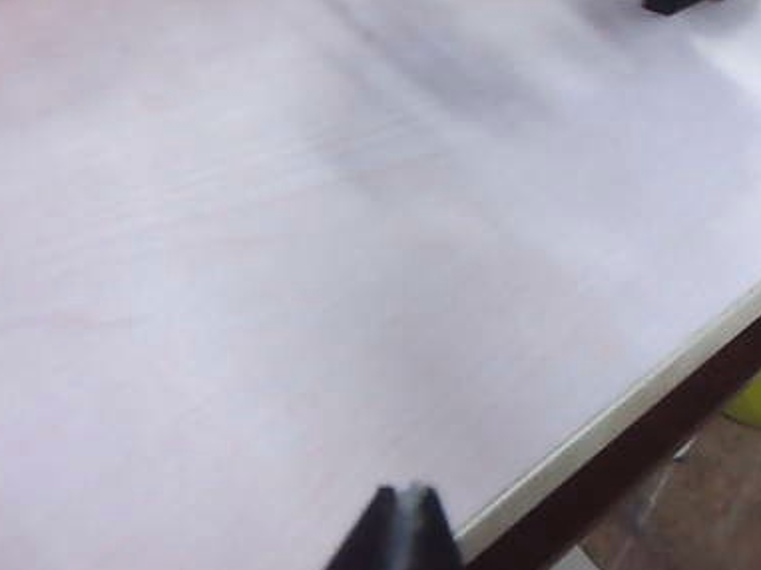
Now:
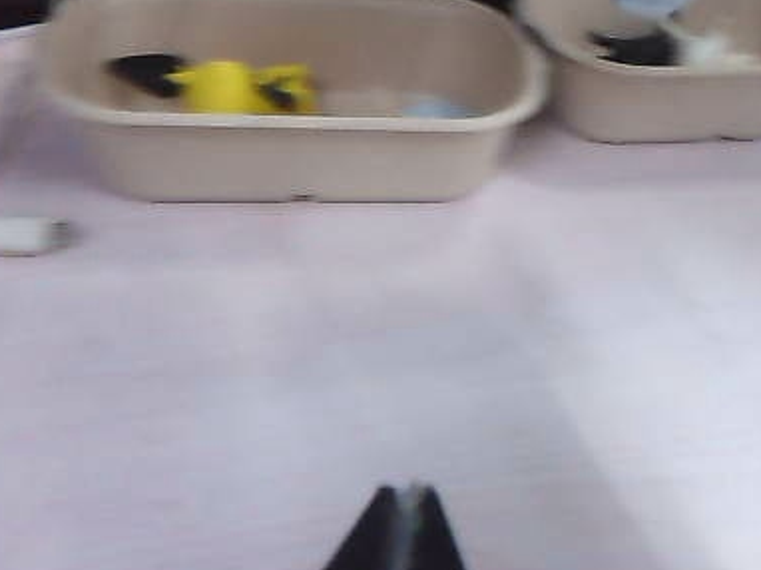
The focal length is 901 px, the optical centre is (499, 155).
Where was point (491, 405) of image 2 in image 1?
[83, 154]
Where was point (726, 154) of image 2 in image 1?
out of view
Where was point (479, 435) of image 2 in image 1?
[67, 189]
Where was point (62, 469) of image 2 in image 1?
out of view
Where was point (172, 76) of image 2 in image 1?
out of view
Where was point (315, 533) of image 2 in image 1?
out of view
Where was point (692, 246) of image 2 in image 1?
out of view
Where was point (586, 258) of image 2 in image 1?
out of view
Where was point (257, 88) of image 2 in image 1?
out of view
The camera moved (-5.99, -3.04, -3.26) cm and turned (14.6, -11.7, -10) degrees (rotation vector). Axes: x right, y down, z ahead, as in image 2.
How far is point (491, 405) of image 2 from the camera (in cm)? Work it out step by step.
Same point in image 1: (83, 154)
Lens distortion: small
Without the rotation = (83, 154) rotated by (-14.6, 11.7, 10) degrees = (269, 326)
Disparity in x = 269 - 491 = -222 px
Pixels from centre = 269 - 499 = -230 px
Depth = (focal length * move right - pixels from centre * move ahead) / disparity = (901 * (-5.99) - (-230) * (-3.26)) / (-222) = (-5396.99 - 749.8) / (-222) = -6146.79 / (-222) = 27.7 cm
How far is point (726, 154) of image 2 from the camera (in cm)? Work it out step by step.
Same point in image 1: out of view, so can't triangulate
Depth: about 42.3 cm
